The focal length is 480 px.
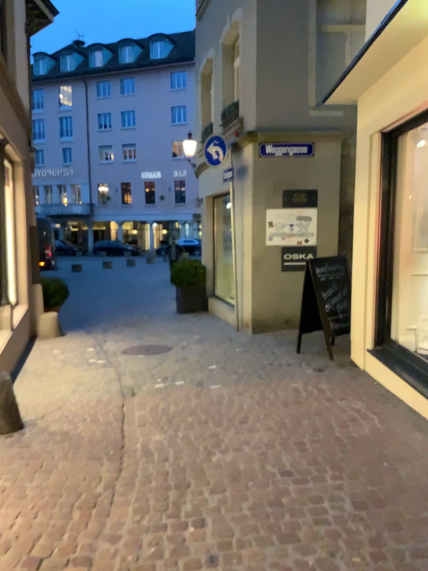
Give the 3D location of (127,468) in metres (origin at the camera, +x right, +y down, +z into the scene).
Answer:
(-0.55, 1.22, 3.08)

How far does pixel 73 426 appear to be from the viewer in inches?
150

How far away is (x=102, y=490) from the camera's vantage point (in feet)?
9.12

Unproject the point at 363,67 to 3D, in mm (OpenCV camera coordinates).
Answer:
(1349, -1905, 4293)

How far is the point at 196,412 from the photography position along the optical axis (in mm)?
4121

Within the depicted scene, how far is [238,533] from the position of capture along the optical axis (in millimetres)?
2311

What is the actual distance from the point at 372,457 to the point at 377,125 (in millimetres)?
3038

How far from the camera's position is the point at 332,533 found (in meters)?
2.28

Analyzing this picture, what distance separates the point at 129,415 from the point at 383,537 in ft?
7.88

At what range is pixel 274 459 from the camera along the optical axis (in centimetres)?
312

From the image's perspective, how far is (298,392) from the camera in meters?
4.58

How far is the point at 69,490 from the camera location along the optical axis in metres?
2.77

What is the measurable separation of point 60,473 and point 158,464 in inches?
24.2

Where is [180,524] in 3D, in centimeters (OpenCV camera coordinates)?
(-16, 123, 241)

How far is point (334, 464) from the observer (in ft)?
9.88
